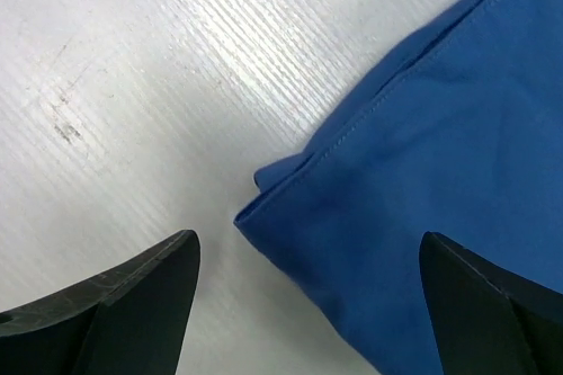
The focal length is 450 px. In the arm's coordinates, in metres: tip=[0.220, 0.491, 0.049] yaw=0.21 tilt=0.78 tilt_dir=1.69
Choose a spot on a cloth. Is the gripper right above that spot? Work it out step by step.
Cloth: pixel (510, 130)
Spot straight below the gripper: (297, 223)
Gap right in the image ≈ 0.085 m
Gap up in the image ≈ 0.036 m
Image right, in the arm's axes = (cos(yaw), sin(yaw)) = (cos(0.21), sin(0.21)) = (0.978, 0.208)
Image up, in the arm's axes = (-sin(yaw), cos(yaw)) = (-0.208, 0.978)
Move = gap right × image right + gap up × image up = 0.085 × (0.978, 0.208) + 0.036 × (-0.208, 0.978) = (0.076, 0.053) m
New position = tip + move = (0.220, 0.491) + (0.076, 0.053) = (0.296, 0.544) m
Distance to move = √(0.076² + 0.053²) = 0.093 m
Lined up (within 0.02 m)? 0.093 ≥ 0.02, so no
